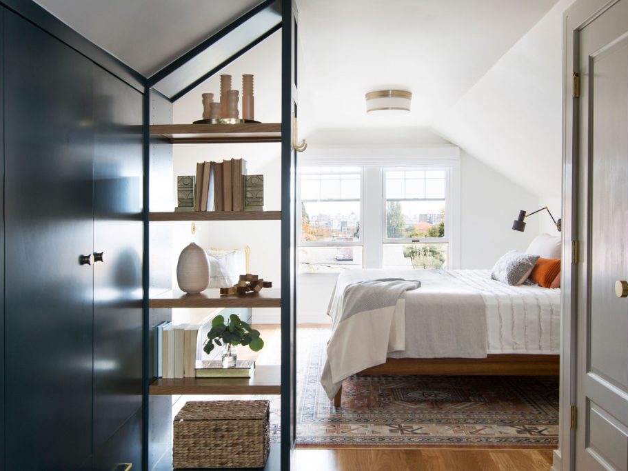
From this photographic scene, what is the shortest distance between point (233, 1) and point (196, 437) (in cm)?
200

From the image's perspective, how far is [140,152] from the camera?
251cm

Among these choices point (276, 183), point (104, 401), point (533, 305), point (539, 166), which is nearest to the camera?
point (104, 401)

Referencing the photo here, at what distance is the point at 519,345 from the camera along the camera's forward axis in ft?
12.0

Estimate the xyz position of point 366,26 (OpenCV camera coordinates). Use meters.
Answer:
(0.29, -1.17, 3.06)

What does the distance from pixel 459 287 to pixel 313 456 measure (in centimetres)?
184

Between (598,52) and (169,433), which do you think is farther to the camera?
(169,433)

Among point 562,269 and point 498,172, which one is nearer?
point 562,269

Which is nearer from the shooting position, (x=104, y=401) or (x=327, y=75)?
(x=104, y=401)

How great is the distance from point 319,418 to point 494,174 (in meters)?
4.38

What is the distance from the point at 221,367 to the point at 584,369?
1.64m

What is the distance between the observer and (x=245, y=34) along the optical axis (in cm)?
271

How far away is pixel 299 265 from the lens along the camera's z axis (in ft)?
23.0

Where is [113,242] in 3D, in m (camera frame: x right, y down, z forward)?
(-0.82, 0.03, 2.21)

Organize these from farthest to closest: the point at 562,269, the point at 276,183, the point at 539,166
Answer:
the point at 276,183, the point at 539,166, the point at 562,269

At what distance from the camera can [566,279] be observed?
2.50 m

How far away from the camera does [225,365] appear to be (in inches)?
105

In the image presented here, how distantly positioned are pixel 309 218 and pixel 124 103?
4.75 metres

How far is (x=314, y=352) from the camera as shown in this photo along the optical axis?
5239 mm

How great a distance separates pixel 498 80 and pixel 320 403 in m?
2.78

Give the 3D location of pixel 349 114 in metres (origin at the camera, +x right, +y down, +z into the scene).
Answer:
(0.39, -1.31, 5.90)

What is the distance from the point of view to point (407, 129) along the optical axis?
6.88m

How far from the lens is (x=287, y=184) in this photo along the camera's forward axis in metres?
2.51
